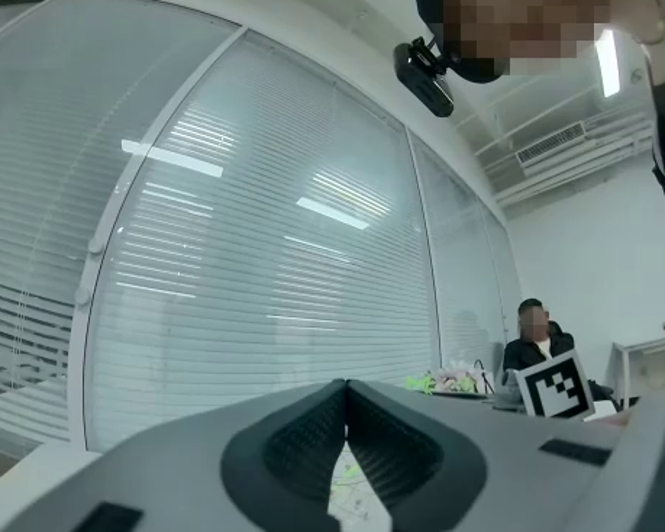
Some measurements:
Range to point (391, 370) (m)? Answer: 0.660
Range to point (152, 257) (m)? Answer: 0.378
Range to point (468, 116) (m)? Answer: 1.962
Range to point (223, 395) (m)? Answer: 0.387
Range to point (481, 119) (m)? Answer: 1.957
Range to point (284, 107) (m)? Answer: 0.702
